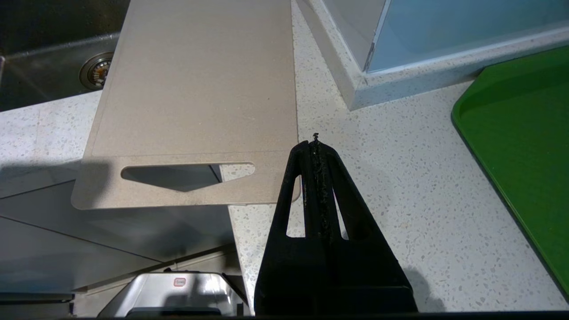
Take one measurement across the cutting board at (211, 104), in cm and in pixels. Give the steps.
Real size ≈ 26.4 cm
Edges: (98, 104), (296, 104)
Size in pixels = 296 − 98 = 198 px
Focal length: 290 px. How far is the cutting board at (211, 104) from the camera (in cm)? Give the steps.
Distance = focal length × real size / size in pixels = 290 × 26.4 / 198 = 38.7 cm
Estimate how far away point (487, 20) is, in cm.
31.2
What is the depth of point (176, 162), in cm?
34.2
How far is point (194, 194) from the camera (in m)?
0.306
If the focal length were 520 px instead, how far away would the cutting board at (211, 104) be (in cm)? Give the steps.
Distance = focal length × real size / size in pixels = 520 × 26.4 / 198 = 69.3 cm
